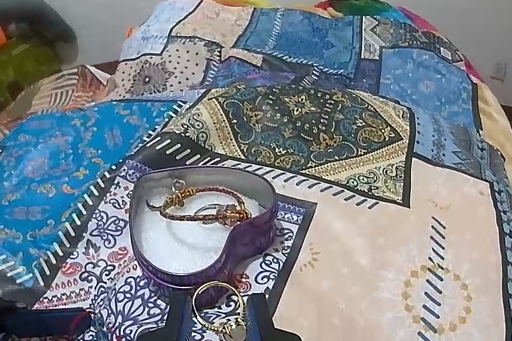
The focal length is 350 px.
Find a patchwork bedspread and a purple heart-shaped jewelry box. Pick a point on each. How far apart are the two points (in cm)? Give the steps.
Patchwork bedspread: at (408, 265), depth ≈ 21.1 cm
Purple heart-shaped jewelry box: at (250, 237), depth ≈ 21.3 cm
Offset across the image ≈ 11.5 cm
Depth offset = 21.3 - 21.1 = 0.2 cm
Straight-line distance = √(offset across the image² + depth offset²) = √(11.5² + 0.2²) = 11.5 cm
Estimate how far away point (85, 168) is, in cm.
32.1
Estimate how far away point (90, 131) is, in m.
0.37
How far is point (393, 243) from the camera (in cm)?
22.4
